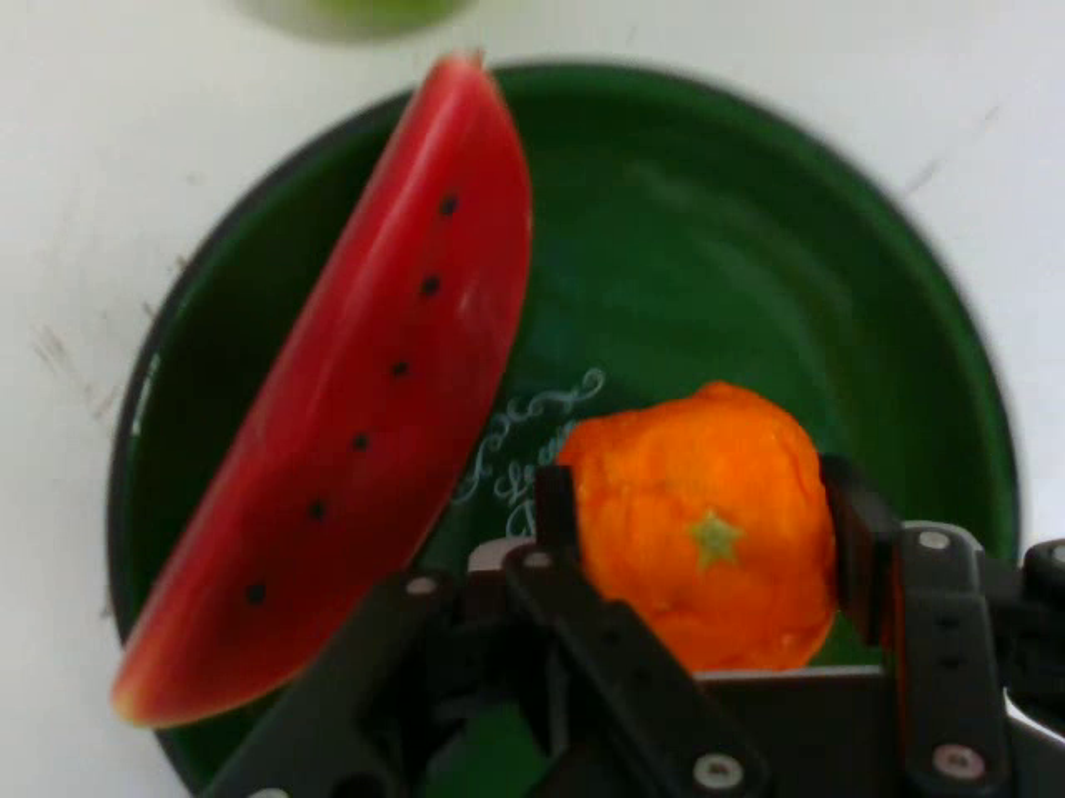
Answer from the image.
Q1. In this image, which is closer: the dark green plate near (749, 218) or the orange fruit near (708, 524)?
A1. the orange fruit

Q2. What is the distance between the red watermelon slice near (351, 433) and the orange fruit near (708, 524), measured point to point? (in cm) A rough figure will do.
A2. 8 centimetres

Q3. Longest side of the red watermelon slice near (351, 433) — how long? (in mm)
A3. 140 millimetres

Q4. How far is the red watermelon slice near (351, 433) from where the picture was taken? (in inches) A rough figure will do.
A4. 8 inches

